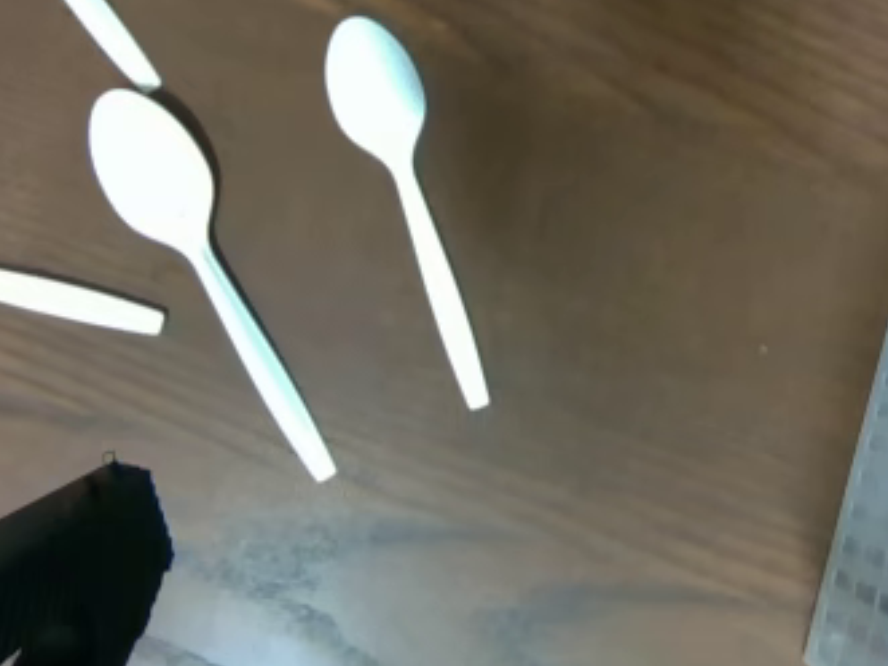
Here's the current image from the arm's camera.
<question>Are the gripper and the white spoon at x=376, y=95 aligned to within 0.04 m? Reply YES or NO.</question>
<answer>NO</answer>
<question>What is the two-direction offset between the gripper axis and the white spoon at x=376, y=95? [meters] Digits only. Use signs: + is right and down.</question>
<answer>[-0.074, 0.044]</answer>
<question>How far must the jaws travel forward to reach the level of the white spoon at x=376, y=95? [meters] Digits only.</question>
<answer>0.271</answer>
